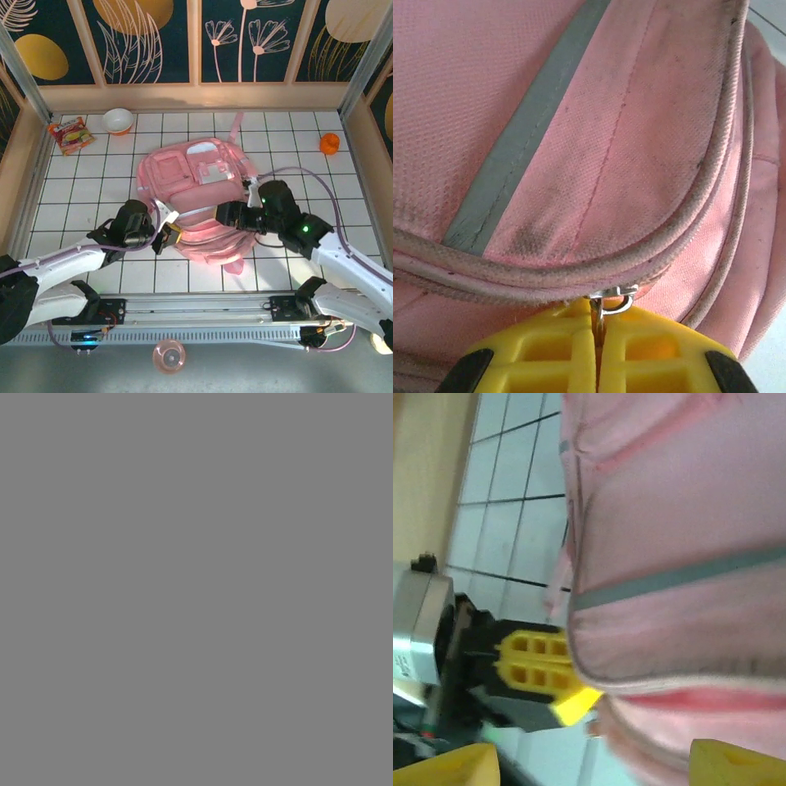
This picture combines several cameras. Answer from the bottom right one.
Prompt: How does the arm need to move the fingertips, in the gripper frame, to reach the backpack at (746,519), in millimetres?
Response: Right 69 millimetres / up 31 millimetres / forward 109 millimetres.

